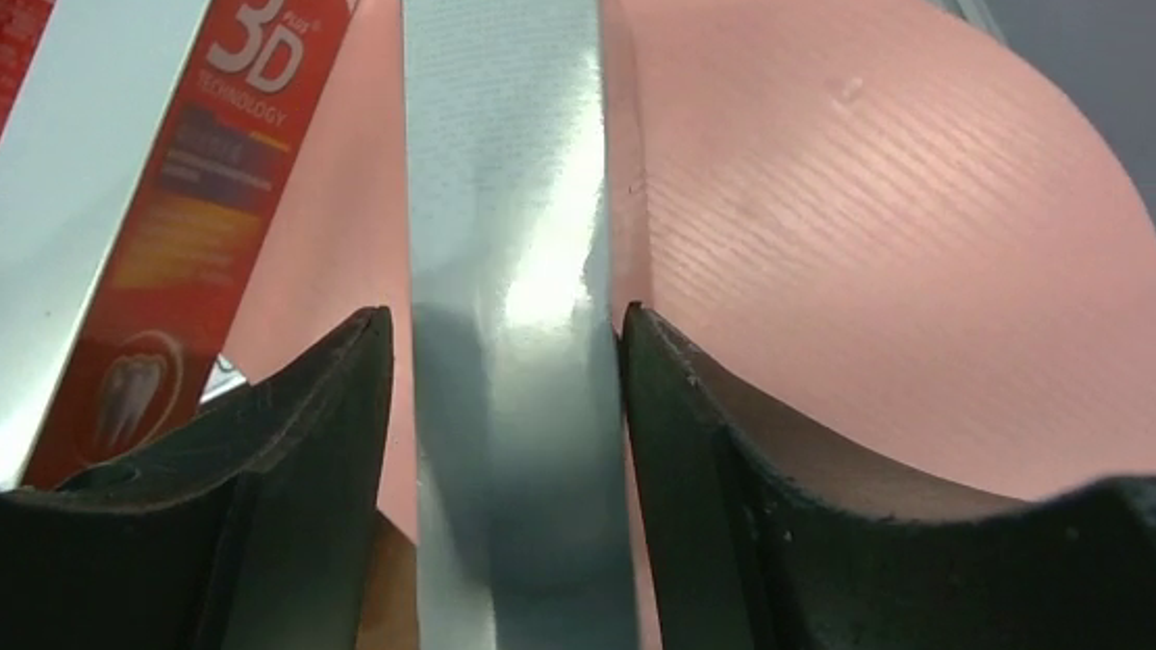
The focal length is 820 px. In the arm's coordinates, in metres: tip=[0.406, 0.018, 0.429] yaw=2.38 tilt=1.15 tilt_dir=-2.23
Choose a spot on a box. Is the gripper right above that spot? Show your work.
Box: pixel (507, 253)
Where the gripper would land: (504, 321)
Gap right in the picture ≈ 0.002 m
Gap up in the picture ≈ 0.011 m
Picture right, in the arm's axes = (cos(yaw), sin(yaw)) = (cos(2.38), sin(2.38)) = (-0.724, 0.690)
Picture up, in the arm's axes = (-sin(yaw), cos(yaw)) = (-0.690, -0.724)
Move = gap right × picture right + gap up × picture up = 0.002 × (-0.724, 0.690) + 0.011 × (-0.690, -0.724) = (-0.009, -0.007) m
Goal = tip + move = (0.406, 0.018) + (-0.009, -0.007) = (0.397, 0.011) m
Distance to move = √((-0.009)² + (-0.007)²) = 0.011 m
Lined up (within 0.02 m)? 0.011 < 0.02, so yes
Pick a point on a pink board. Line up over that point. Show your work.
Pink board: pixel (811, 128)
Where the gripper would land: (504, 321)
Gap right in the picture ≈ 0.062 m
Gap up in the picture ≈ 0.051 m
Picture right, in the arm's axes = (cos(yaw), sin(yaw)) = (cos(2.38), sin(2.38)) = (-0.724, 0.690)
Picture up, in the arm's axes = (-sin(yaw), cos(yaw)) = (-0.690, -0.724)
Move = gap right × picture right + gap up × picture up = 0.062 × (-0.724, 0.690) + 0.051 × (-0.690, -0.724) = (-0.080, 0.006) m
Goal = tip + move = (0.406, 0.018) + (-0.080, 0.006) = (0.326, 0.024) m
Distance to move = √((-0.080)² + 0.006²) = 0.080 m
Already lined up (within 0.02 m)? 0.080 ≥ 0.02, so no
